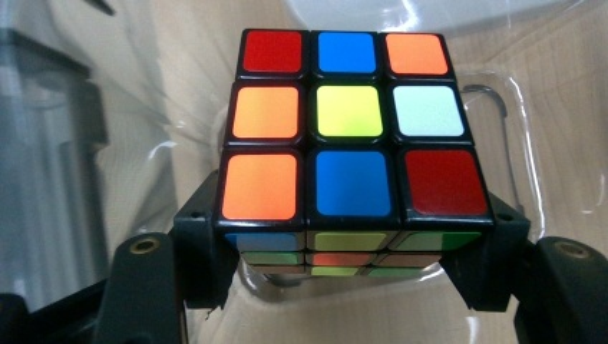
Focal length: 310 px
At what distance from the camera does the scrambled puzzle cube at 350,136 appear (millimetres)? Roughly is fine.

Close to 74 mm.

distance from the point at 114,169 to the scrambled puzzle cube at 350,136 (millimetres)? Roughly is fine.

Approximately 176 mm.

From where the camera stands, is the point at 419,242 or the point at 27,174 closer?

Going with the point at 419,242.

